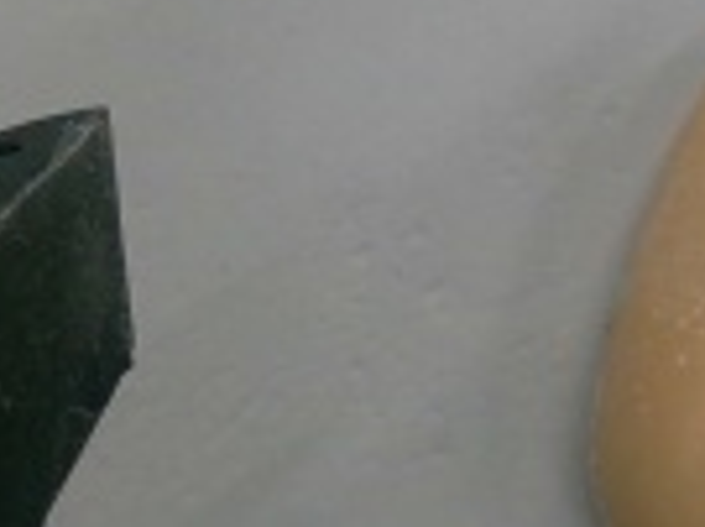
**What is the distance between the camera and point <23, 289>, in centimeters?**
I'd say 8.9 centimeters.

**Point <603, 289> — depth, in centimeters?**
17.2 centimeters or so.

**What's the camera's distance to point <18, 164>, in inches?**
About 3.7 inches.

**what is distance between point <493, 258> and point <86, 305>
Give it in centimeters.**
It comes to 8.6 centimeters.

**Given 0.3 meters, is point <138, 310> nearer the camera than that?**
Yes.

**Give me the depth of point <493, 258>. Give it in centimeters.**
It's roughly 17.4 centimeters from the lens.

